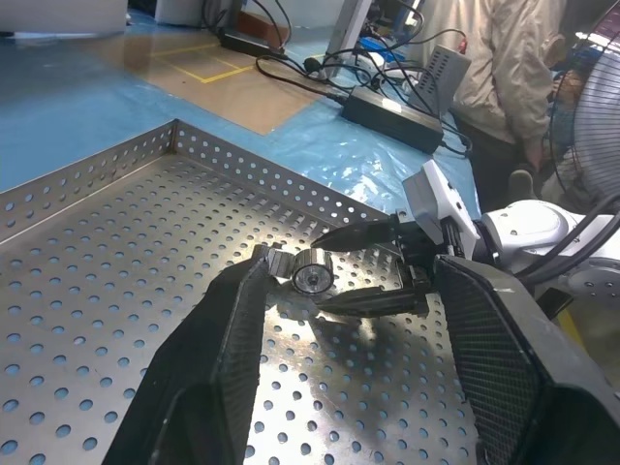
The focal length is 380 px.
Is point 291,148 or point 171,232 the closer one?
point 171,232

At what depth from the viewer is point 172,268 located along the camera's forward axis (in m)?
0.29

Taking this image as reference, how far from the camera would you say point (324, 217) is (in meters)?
0.41

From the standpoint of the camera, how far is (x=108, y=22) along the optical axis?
63.3 cm

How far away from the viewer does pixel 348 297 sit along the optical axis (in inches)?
11.34

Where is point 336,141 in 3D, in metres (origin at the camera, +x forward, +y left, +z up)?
(0.625, -0.043, 0.152)

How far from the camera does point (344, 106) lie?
74.0cm

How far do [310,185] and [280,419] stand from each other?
240mm

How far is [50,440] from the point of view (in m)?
0.18

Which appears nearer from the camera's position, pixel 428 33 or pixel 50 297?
pixel 50 297

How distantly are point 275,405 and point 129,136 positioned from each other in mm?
334

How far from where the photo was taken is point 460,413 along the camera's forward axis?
0.885 ft

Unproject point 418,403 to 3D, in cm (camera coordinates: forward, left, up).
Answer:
(26.4, -7.5, -11.7)

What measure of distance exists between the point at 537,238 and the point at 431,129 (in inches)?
18.56

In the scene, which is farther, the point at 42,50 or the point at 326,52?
the point at 326,52

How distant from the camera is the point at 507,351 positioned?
0.07 metres

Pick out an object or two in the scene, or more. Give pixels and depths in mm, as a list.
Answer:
- person [504,68]: 1056 mm

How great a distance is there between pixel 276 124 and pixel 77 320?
43.5cm
